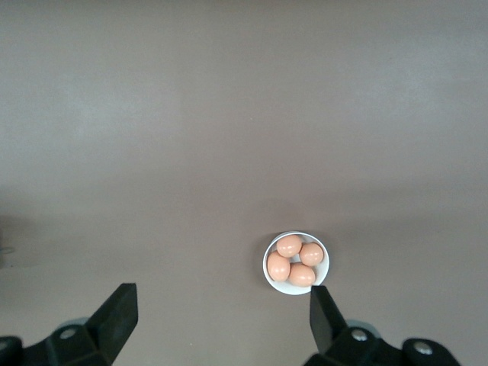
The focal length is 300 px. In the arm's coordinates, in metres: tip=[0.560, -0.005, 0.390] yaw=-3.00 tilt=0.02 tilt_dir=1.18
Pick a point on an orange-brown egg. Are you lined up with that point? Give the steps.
Orange-brown egg: at (302, 274)
Where the gripper would land: (240, 188)
Error right in the picture ≈ 0.109 m
Error up in the picture ≈ -0.149 m
Picture right, in the arm's axes = (cos(yaw), sin(yaw)) = (cos(-3.00), sin(-3.00)) = (-0.990, -0.141)
Picture up, in the arm's axes = (-sin(yaw), cos(yaw)) = (0.141, -0.990)
Move = error right × picture right + error up × picture up = 0.109 × (-0.990, -0.141) + (-0.149) × (0.141, -0.990) = (-0.129, 0.132) m
Target = tip + move = (0.560, -0.005) + (-0.129, 0.132) = (0.431, 0.127) m
Distance to move = √((-0.129)² + 0.132²) = 0.185 m
Lined up (within 0.02 m)? 0.185 ≥ 0.02, so no
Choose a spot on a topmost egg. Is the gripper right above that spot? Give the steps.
Topmost egg: at (288, 245)
Where the gripper would land: (240, 188)
Error right in the picture ≈ 0.084 m
Error up in the picture ≈ -0.095 m
Picture right, in the arm's axes = (cos(yaw), sin(yaw)) = (cos(-3.00), sin(-3.00)) = (-0.990, -0.141)
Picture up, in the arm's axes = (-sin(yaw), cos(yaw)) = (0.141, -0.990)
Move = error right × picture right + error up × picture up = 0.084 × (-0.990, -0.141) + (-0.095) × (0.141, -0.990) = (-0.097, 0.082) m
Target = tip + move = (0.560, -0.005) + (-0.097, 0.082) = (0.463, 0.077) m
Distance to move = √((-0.097)² + 0.082²) = 0.127 m
Lined up (within 0.02 m)? 0.127 ≥ 0.02, so no
